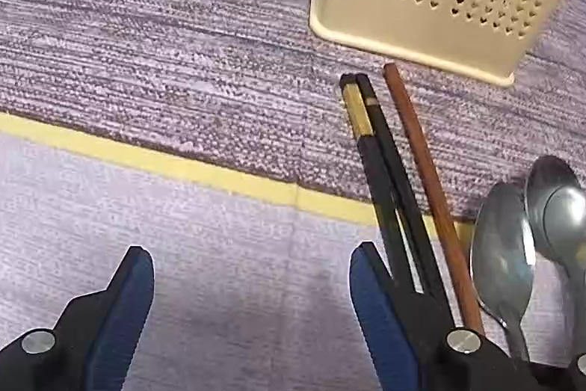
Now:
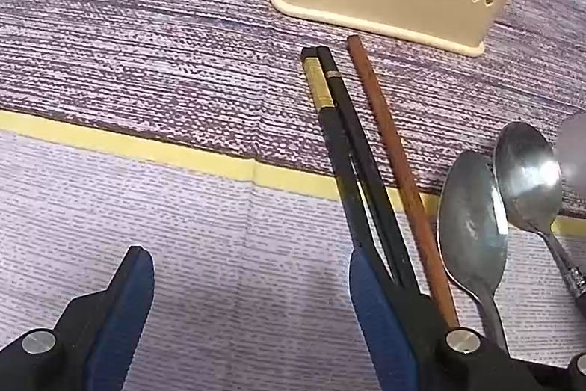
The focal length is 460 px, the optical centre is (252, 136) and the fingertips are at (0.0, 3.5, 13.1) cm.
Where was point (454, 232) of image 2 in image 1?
[485, 261]
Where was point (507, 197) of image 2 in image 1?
[538, 229]
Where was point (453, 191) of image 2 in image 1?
[485, 221]
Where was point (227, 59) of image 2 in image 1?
[268, 82]
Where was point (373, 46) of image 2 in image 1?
[408, 75]
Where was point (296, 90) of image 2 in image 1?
[335, 116]
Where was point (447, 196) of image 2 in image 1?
[480, 226]
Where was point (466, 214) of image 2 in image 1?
[497, 243]
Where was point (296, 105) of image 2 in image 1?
[336, 132]
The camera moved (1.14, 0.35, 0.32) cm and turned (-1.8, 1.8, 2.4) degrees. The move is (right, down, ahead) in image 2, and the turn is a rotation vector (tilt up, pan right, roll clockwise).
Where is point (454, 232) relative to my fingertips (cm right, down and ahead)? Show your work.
In image 1: (485, 261)
Lens distortion: too large to triangulate
Depth by eye ≈ 15.2 cm
Right of the camera ≈ 7.3 cm
Down from the camera ≈ 3.5 cm
From the fingertips = (right, down, depth) - fingertips = (7.3, 3.5, 15.2) - (0.0, 3.5, 13.1) = (7.3, 0.0, 2.1) cm
Would the fingertips close on that exact spot? no
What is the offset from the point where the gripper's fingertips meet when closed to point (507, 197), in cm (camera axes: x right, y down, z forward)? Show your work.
In image 1: (538, 229)
Lens distortion: too large to triangulate
Depth by eye ≈ 16.8 cm
Right of the camera ≈ 10.6 cm
Down from the camera ≈ 2.5 cm
From the fingertips = (right, down, depth) - fingertips = (10.6, 2.5, 16.8) - (0.0, 3.5, 13.1) = (10.6, -1.0, 3.7) cm
Would the fingertips close on that exact spot? no
